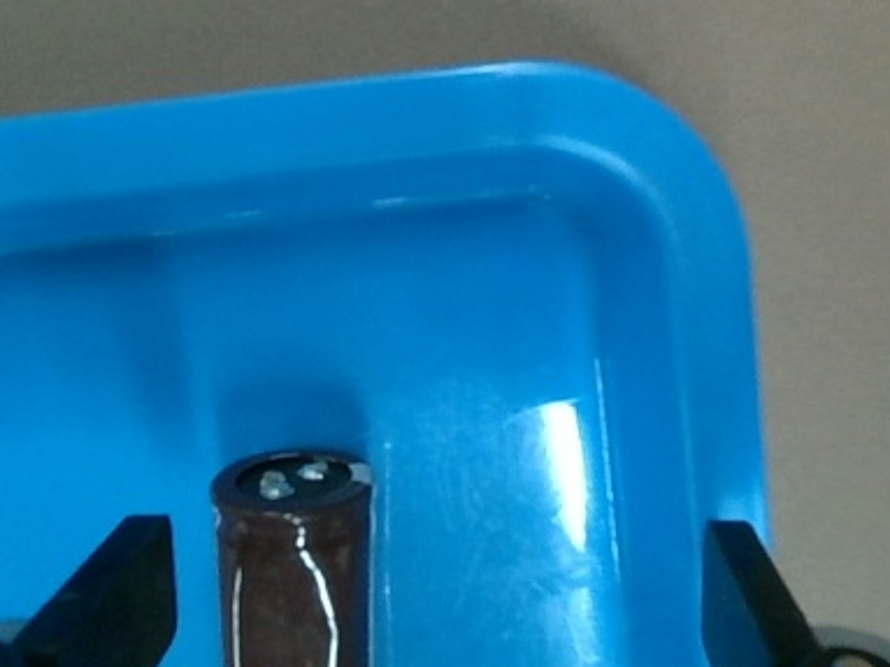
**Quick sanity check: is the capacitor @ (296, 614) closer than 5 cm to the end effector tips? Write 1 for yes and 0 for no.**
1

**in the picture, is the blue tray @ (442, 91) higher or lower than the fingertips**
higher

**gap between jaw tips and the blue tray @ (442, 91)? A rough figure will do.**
roughly 9 cm

